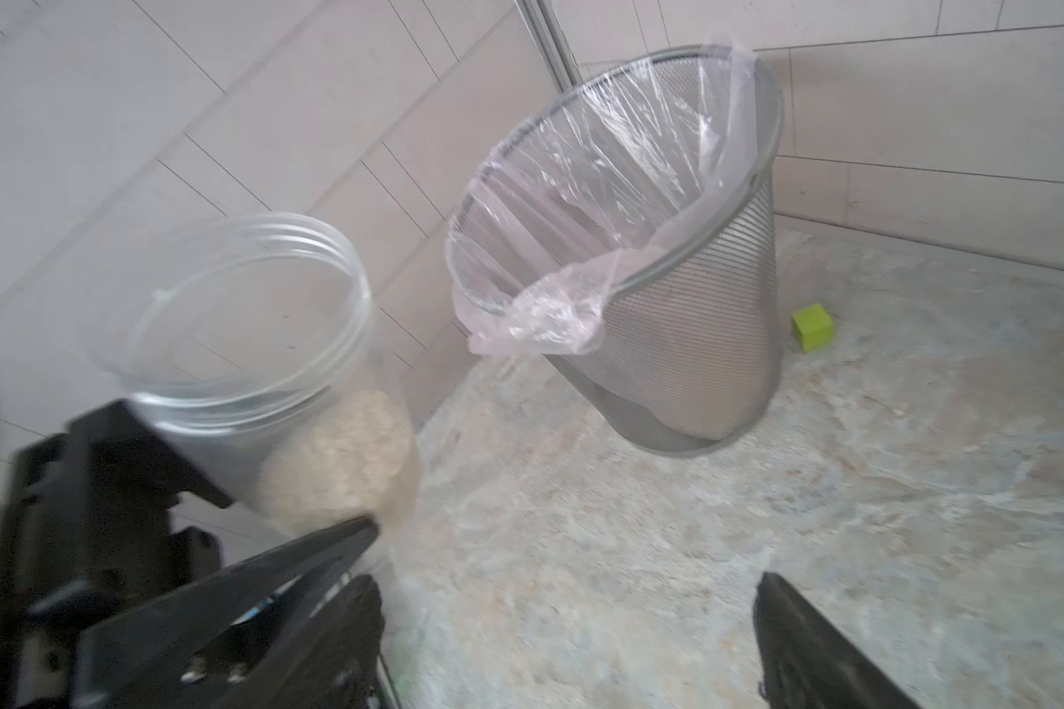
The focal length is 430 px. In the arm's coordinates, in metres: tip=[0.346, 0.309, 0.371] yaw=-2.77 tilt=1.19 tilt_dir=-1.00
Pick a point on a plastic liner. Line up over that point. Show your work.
Plastic liner: pixel (615, 175)
Where the gripper would land: (753, 691)
Gap right in the picture: about -0.011 m
Gap up in the picture: about 0.372 m
Picture right, in the arm's axes = (cos(yaw), sin(yaw)) = (cos(-2.77), sin(-2.77)) = (-0.932, -0.363)
Picture up, in the arm's axes = (-sin(yaw), cos(yaw)) = (0.363, -0.932)
Move = gap right * picture right + gap up * picture up = -0.011 * (-0.932, -0.363) + 0.372 * (0.363, -0.932) = (0.145, -0.343) m
New position = tip + move = (0.346, 0.309) + (0.145, -0.343) = (0.491, -0.034) m
Length of the move = sqrt(0.145^2 + (-0.343)^2) = 0.372 m
Lined up to begin with (within 0.02 m)? 0.372 >= 0.02, so no
